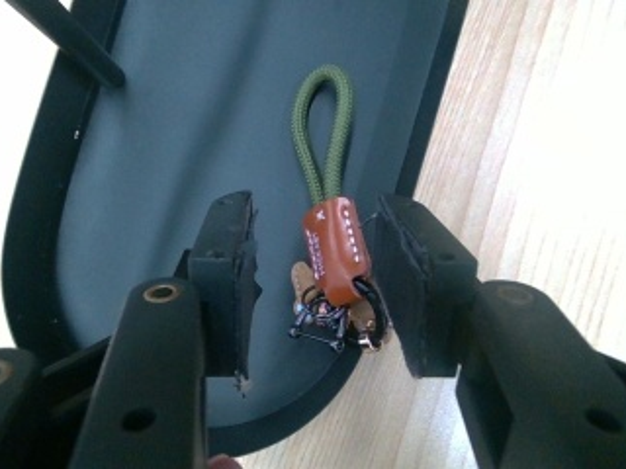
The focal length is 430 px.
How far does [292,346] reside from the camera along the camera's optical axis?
196 millimetres

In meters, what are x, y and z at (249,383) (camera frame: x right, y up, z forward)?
(-0.030, -0.069, 0.195)

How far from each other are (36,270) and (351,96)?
0.531 ft

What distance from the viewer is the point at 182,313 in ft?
0.23

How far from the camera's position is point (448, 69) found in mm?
202

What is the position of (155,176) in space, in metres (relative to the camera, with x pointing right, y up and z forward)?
(-0.074, 0.027, 0.195)

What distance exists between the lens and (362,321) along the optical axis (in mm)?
167

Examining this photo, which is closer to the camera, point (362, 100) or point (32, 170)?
point (32, 170)

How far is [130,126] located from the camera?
195 mm

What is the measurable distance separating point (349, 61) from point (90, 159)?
0.13 metres

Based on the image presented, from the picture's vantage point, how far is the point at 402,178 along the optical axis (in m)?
0.20

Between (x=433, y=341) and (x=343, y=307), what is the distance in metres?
0.09

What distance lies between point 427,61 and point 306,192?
0.274ft

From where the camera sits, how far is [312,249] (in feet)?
0.56

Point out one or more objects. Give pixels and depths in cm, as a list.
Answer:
- keychain [333,243]: 16.5 cm

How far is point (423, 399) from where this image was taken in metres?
0.20

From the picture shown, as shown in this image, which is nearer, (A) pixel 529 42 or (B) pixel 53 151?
(B) pixel 53 151
